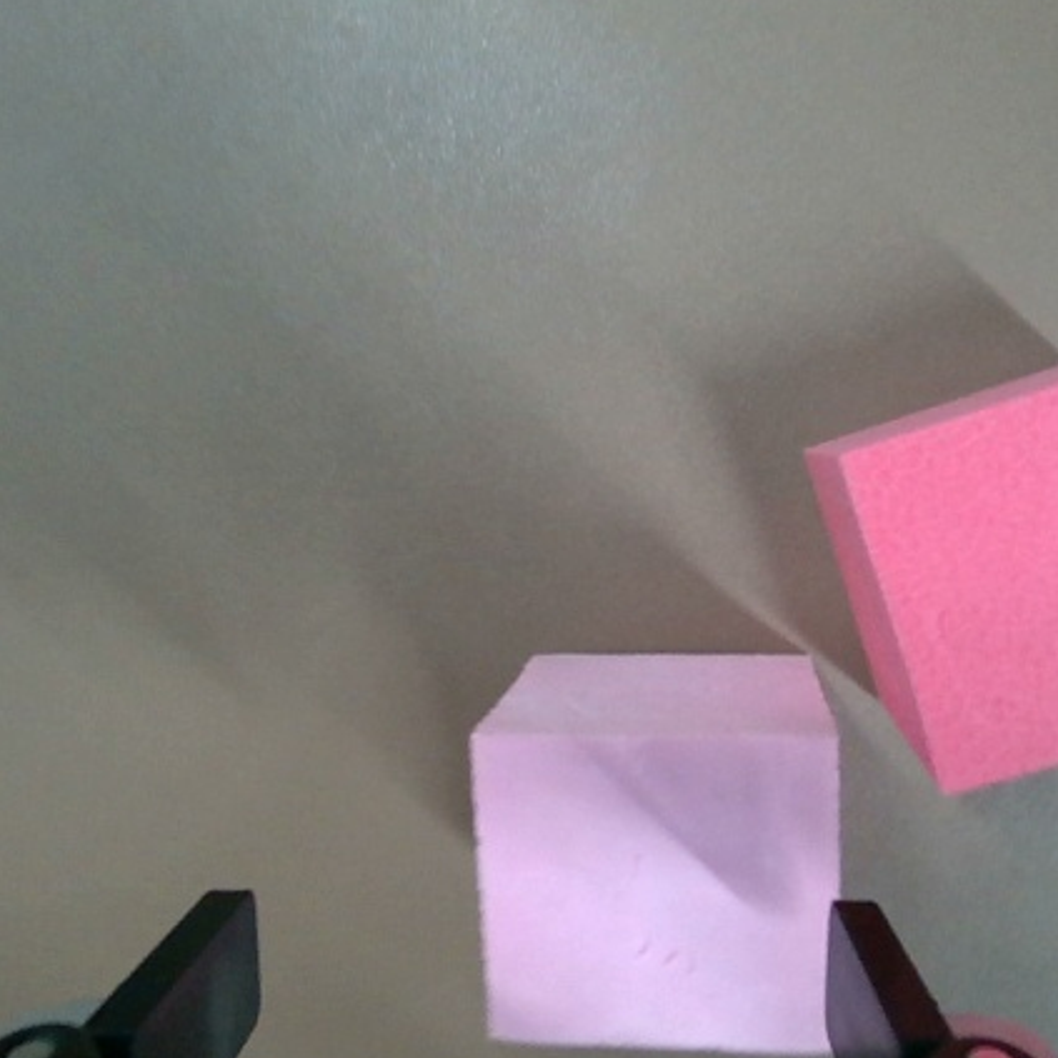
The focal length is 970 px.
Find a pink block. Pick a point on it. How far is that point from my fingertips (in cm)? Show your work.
Where the fingertips would meet: at (544, 947), depth ≈ 16.4 cm
Pink block: at (656, 789), depth ≈ 16.5 cm
Ahead = object depth - fingertip depth = 16.5 - 16.4 = 0.1 cm
Right of the fingertips ≈ 1.9 cm
Down from the fingertips ≈ -2.7 cm
Total distance = sqrt(ahead^2 + right^2 + down^2) = sqrt(0.1^2 + 1.9^2 + (-2.7)^2) = 3.3 cm
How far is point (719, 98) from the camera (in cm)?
20.3
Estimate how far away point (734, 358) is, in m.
0.211
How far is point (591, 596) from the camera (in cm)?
22.2
